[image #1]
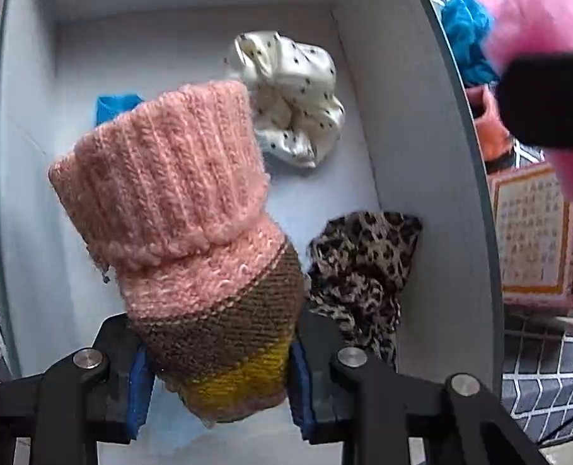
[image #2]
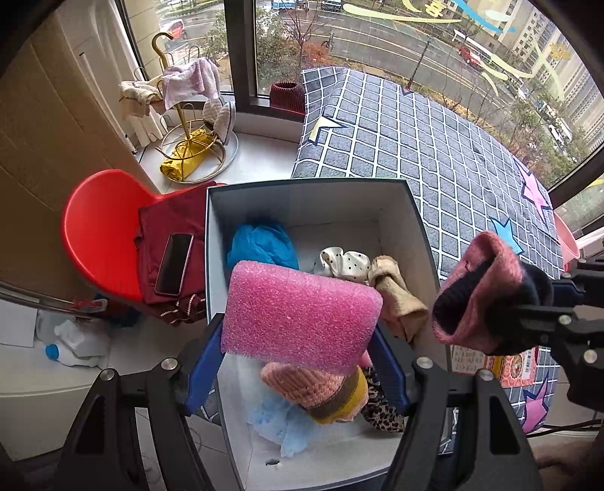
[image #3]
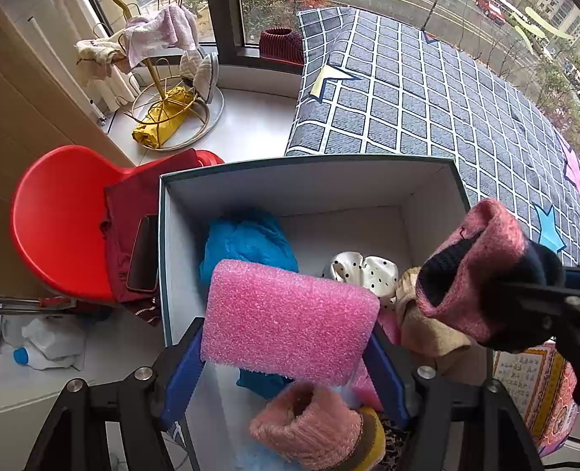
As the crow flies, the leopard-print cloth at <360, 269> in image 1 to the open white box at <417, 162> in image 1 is 6.7 centimeters.
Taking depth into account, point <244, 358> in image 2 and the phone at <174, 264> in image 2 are 36.9 centimeters apart.
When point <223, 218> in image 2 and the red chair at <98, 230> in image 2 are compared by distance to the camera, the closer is point <223, 218> in image 2.
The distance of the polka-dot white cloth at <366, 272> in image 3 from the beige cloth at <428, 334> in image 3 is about 6.2 centimeters.
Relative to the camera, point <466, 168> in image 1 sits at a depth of 17.2 centimeters.
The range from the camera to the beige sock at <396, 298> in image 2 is 19.6 centimeters.
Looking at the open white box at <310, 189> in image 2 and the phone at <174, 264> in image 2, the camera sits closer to the open white box.
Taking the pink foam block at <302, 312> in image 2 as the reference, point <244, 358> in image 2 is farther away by 14.6 centimeters.
